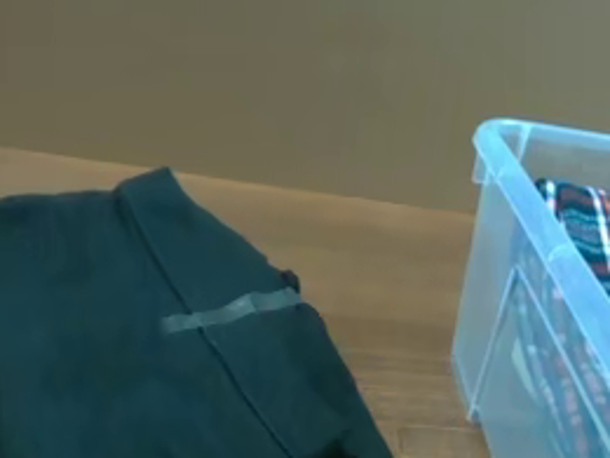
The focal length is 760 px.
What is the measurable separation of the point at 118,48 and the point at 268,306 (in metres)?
0.292

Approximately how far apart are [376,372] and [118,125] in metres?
0.306

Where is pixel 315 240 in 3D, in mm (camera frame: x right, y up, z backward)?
(8, -9, -550)

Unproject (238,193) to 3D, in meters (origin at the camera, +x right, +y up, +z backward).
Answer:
(-0.052, 0.026, -0.600)

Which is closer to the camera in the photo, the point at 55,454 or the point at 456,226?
the point at 55,454

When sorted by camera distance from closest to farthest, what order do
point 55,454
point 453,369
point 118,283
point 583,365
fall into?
point 583,365 → point 55,454 → point 118,283 → point 453,369

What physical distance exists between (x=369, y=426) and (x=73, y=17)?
0.386 meters

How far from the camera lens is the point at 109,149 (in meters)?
0.612

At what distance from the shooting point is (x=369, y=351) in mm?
434

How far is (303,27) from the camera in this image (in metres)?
0.565

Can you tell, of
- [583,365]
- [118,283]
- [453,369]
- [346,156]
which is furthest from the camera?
[346,156]

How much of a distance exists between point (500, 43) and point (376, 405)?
0.306m

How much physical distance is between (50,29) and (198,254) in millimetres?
264

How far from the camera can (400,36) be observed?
1.860 ft

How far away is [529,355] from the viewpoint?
0.297 meters

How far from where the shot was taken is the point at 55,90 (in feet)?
1.939

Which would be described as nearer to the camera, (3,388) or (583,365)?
(583,365)

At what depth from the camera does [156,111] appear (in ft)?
1.961

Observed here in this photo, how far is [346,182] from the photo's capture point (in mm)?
624

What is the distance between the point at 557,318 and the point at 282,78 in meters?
0.368

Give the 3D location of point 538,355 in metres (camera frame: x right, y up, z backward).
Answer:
(0.089, -0.048, -0.284)

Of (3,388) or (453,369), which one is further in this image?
(453,369)

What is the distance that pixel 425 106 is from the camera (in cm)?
59.2
